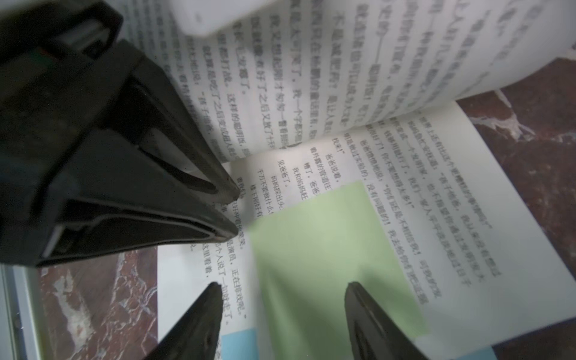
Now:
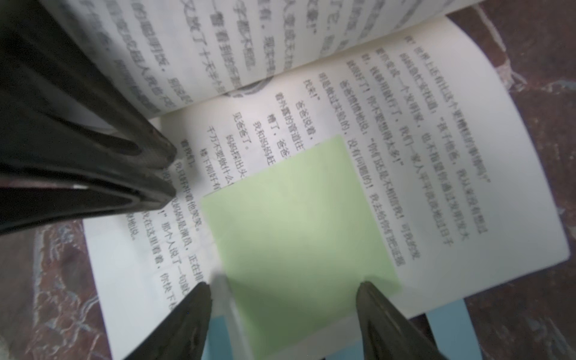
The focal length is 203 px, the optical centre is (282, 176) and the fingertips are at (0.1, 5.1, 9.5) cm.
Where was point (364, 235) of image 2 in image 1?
[386, 267]
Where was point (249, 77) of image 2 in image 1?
[296, 138]
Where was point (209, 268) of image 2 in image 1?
[247, 282]
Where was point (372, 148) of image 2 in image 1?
[387, 192]
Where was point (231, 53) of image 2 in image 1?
[285, 120]
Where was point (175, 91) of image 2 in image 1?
[241, 146]
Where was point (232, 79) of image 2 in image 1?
[282, 139]
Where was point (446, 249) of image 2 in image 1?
[465, 290]
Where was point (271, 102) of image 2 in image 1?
[307, 154]
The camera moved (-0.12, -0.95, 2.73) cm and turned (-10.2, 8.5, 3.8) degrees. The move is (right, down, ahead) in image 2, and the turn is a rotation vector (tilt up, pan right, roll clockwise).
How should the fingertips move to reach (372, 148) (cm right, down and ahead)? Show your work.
Match in image 1: (387, 192)
Lens distortion: small
Corrected for the turn = (387, 192) rotated by (10.2, -8.5, -3.8) degrees = (351, 150)
Shift in x = 351 - 372 = -21 px
Pixels from centre = 351 - 282 = 69 px
Depth = (focal length × move right - pixels from centre × move ahead) / shift = (203 × (-0.12) - 69 × 2.73) / (-21) = (-24.36 - 188.37) / (-21) = -212.73 / (-21) = 10.1 cm
Right of the camera = (x - centre x) × depth / focal length = (372 - 282) × 10.1 / 203 = 4.5 cm
Down from the camera = (y - centre y) × depth / focal length = (148 - 176) × 10.1 / 203 = -1.4 cm
From the fingertips = (right, down, depth) - fingertips = (4.5, -1.4, 10.1) - (0.1, 5.1, 9.5) = (4.4, -6.5, 0.6) cm
Is that point where the fingertips would close? no
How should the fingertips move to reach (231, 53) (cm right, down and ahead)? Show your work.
Match in image 1: (285, 120)
Lens distortion: small, but non-square pixels can throw off triangulation
Estimated depth ≈ 7.9 cm
Right of the camera ≈ -2.0 cm
Down from the camera ≈ -4.5 cm
From the fingertips = (right, down, depth) - fingertips = (-2.0, -4.5, 7.9) - (0.1, 5.1, 9.5) = (-2.1, -9.6, -1.6) cm
Is that point where the fingertips would close? no
